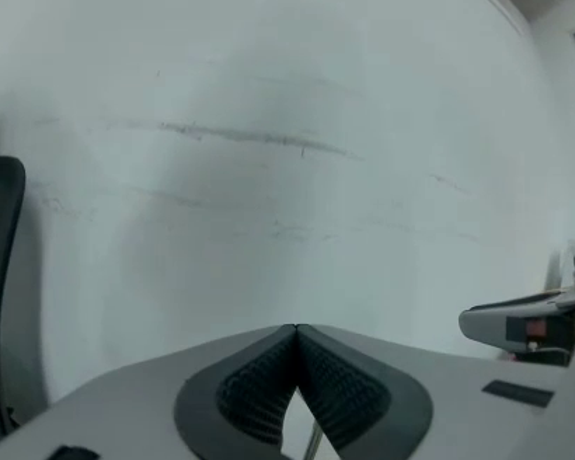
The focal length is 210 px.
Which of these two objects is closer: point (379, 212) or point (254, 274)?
point (254, 274)

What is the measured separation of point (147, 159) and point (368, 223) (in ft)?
1.115

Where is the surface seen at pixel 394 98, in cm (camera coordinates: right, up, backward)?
(19.3, 23.9, -31.8)

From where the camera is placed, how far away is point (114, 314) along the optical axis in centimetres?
25.6

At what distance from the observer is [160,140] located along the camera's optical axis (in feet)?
0.831

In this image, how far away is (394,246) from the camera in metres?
0.340

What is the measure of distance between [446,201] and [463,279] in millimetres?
192

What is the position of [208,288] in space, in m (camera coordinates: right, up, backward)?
(-0.111, -0.082, -0.284)

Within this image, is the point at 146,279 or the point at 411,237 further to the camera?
the point at 411,237

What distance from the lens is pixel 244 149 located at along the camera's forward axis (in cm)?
27.9

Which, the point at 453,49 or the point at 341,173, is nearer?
the point at 341,173

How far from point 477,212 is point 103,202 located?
0.710 meters

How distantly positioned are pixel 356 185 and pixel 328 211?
63 millimetres

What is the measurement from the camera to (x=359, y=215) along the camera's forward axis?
0.322 metres

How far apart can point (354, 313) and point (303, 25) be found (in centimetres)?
50.2

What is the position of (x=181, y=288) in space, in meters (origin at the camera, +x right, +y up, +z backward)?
(-0.148, -0.082, -0.276)

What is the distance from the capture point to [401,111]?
0.323m

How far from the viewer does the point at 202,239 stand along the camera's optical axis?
278 millimetres

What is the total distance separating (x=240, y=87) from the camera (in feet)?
0.877

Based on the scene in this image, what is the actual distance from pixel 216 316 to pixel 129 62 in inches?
15.95

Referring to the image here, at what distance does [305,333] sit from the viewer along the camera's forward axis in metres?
0.097
